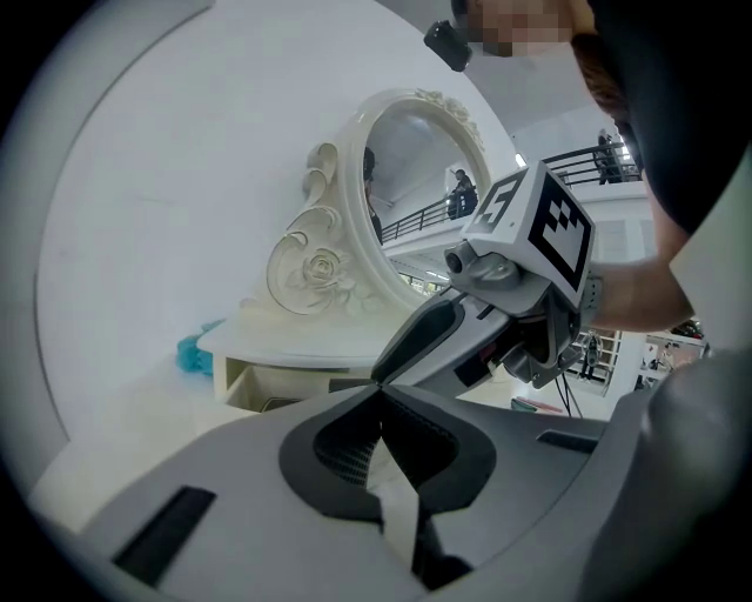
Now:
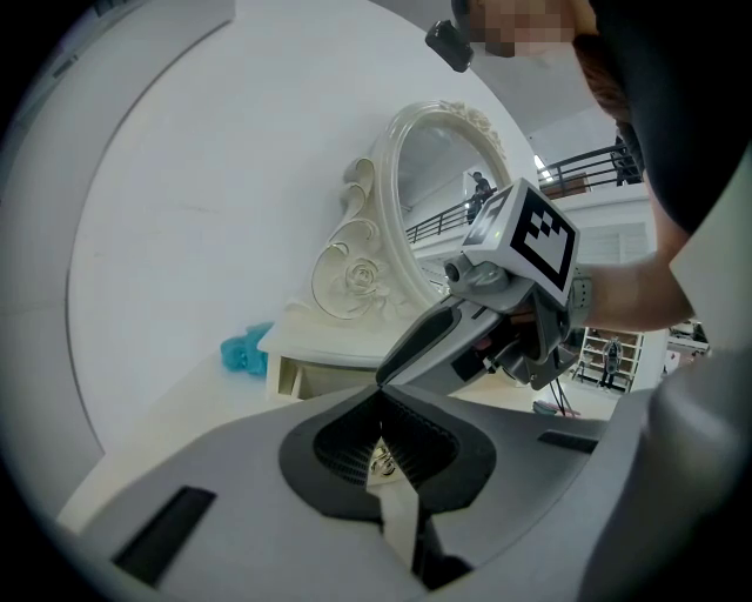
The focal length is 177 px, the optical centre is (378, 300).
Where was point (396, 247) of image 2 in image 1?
[360, 236]
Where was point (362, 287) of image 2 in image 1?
[321, 279]
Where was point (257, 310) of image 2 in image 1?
[213, 307]
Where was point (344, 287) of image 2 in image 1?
[302, 280]
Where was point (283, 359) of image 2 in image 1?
[229, 360]
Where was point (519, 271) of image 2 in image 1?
moved
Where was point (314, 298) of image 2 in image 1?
[269, 292]
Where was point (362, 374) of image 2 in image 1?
[321, 375]
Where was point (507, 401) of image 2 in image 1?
[488, 397]
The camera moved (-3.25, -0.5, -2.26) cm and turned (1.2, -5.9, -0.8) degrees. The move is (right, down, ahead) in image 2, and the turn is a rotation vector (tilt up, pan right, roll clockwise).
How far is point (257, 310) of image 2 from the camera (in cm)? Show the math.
Same point in image 1: (213, 307)
Lens distortion: too large to triangulate
Depth ≈ 28.4 cm
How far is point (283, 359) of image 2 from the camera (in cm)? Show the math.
Same point in image 1: (229, 360)
Lens distortion: too large to triangulate
Depth ≈ 19.0 cm
